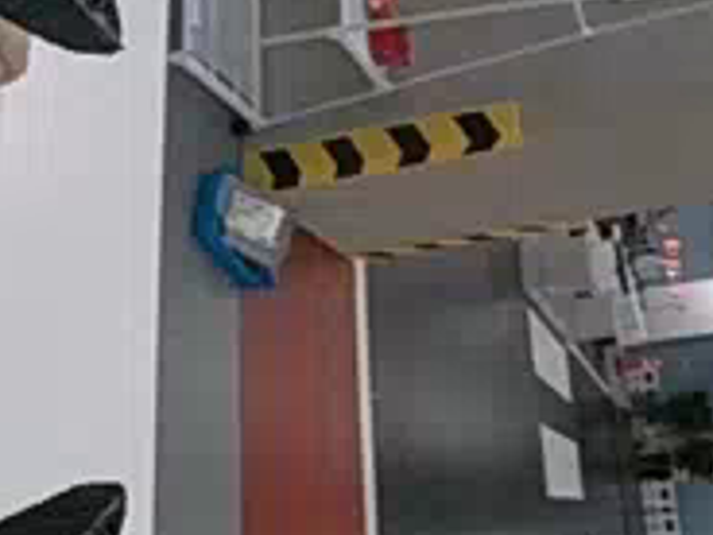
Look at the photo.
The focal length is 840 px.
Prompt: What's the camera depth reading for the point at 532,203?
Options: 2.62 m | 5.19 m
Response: 2.62 m

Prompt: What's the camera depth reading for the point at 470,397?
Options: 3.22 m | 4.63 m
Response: 4.63 m

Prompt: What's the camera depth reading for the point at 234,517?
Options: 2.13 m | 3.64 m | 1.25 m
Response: 2.13 m

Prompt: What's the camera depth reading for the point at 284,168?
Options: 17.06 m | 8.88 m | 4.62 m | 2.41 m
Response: 2.41 m

